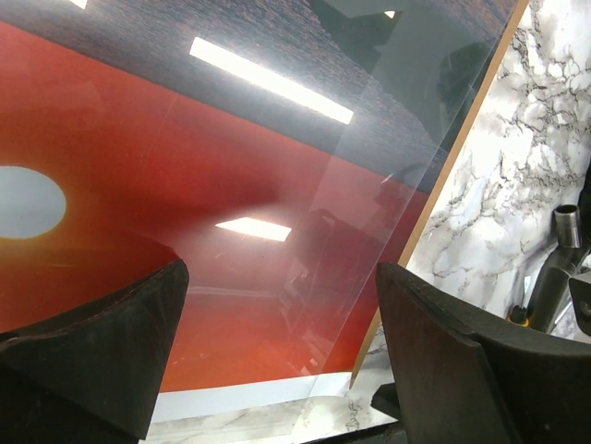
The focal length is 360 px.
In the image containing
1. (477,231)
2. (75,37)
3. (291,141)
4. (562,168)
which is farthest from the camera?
(562,168)

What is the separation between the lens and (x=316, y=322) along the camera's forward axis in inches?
8.50

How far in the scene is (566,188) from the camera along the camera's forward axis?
0.35 m

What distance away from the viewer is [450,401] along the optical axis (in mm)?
80

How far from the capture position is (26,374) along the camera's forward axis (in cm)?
6.1

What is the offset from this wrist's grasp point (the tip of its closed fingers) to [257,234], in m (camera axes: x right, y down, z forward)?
(-0.012, -0.015, 0.019)

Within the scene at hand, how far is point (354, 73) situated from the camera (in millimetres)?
163

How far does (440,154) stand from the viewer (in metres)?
0.22

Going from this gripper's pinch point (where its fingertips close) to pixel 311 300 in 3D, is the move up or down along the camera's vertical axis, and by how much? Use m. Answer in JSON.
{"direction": "down", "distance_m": 0.023}

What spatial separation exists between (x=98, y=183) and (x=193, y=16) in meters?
0.07

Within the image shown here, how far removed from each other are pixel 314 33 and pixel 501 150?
0.18 meters

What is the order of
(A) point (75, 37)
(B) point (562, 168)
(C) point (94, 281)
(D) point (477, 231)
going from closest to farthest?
(A) point (75, 37), (C) point (94, 281), (D) point (477, 231), (B) point (562, 168)

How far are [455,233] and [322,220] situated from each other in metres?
0.13

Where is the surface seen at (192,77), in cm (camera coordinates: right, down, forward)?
(-3.7, -5.3, 12.7)

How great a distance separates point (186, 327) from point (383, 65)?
0.506 ft

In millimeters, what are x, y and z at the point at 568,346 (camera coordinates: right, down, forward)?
(49, 22, 64)

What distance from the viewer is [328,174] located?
0.18 meters

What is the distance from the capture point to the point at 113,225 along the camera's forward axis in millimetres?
131

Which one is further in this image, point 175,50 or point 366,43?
point 366,43

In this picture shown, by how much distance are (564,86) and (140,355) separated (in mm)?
337

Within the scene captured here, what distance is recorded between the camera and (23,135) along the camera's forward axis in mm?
108

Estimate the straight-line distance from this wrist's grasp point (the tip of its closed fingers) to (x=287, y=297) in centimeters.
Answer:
4.9

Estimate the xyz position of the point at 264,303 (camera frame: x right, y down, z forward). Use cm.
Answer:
(-1.7, 4.0, 18.7)

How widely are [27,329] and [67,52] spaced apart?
80mm

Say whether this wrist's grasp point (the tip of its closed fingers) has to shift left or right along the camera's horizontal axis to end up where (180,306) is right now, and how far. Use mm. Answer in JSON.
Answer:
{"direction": "left", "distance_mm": 40}

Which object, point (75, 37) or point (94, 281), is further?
point (94, 281)
